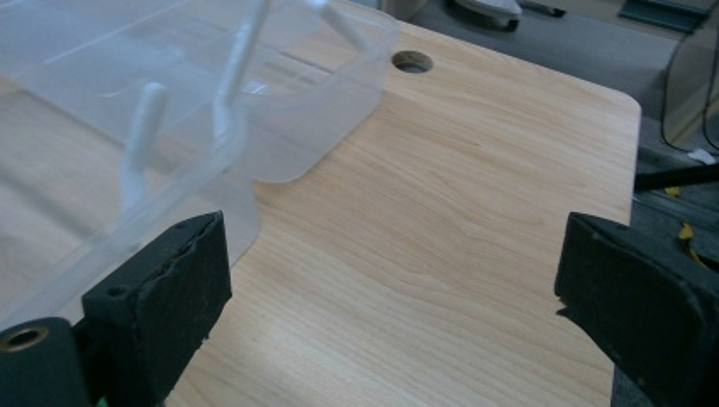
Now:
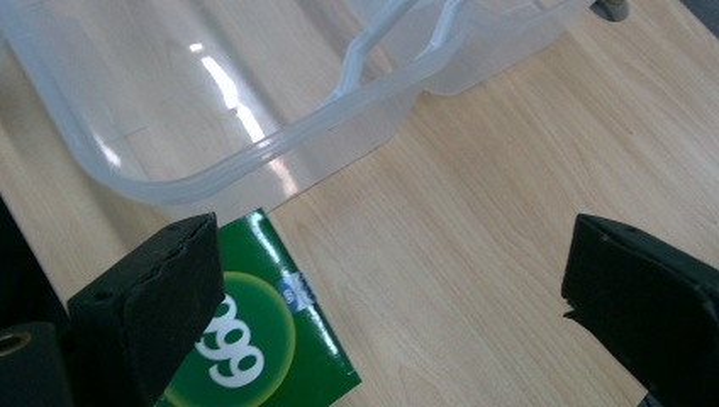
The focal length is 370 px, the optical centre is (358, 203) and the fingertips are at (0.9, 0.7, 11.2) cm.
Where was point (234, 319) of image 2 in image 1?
out of view
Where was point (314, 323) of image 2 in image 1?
out of view
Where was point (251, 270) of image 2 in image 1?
out of view
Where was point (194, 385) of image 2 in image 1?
out of view
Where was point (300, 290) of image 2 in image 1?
out of view
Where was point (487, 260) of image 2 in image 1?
[392, 312]
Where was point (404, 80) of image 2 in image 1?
[198, 177]
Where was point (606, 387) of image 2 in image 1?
[572, 389]
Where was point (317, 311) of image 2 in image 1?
out of view
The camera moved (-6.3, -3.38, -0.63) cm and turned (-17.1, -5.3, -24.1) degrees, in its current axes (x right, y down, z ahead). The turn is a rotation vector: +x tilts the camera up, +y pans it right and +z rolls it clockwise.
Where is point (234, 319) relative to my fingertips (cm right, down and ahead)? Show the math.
Match in image 1: out of view, so can't triangulate
Estimated depth ≈ 14.6 cm
Right of the camera = (x − centre x) × depth / focal length = (234 − 358) × 14.6 / 370 = -4.9 cm
Down from the camera = (y − centre y) × depth / focal length = (319 − 203) × 14.6 / 370 = 4.6 cm
From the fingertips = (right, down, depth) − fingertips = (-4.9, 4.6, 14.6) − (0.9, 0.7, 11.2) = (-5.8, 3.9, 3.4) cm
Would the fingertips close on that exact spot? no
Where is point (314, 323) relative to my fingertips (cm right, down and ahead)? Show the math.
Match in image 1: out of view, so can't triangulate
Estimated depth ≈ 15.2 cm
Right of the camera = (x − centre x) × depth / focal length = (314 − 358) × 15.2 / 370 = -1.8 cm
Down from the camera = (y − centre y) × depth / focal length = (323 − 203) × 15.2 / 370 = 4.9 cm
From the fingertips = (right, down, depth) − fingertips = (-1.8, 4.9, 15.2) − (0.9, 0.7, 11.2) = (-2.7, 4.2, 4.0) cm
Would the fingertips close on that exact spot? no
